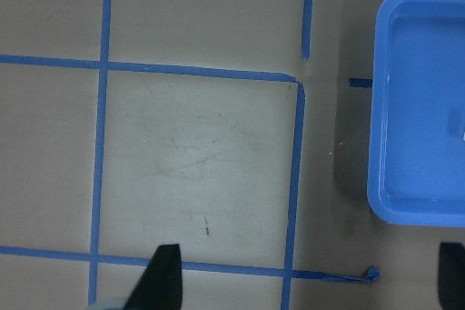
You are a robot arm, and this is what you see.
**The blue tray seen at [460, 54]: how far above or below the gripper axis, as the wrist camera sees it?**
Up 7.2cm

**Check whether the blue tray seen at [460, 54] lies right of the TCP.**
Yes

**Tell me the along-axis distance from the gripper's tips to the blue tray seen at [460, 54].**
34.4cm

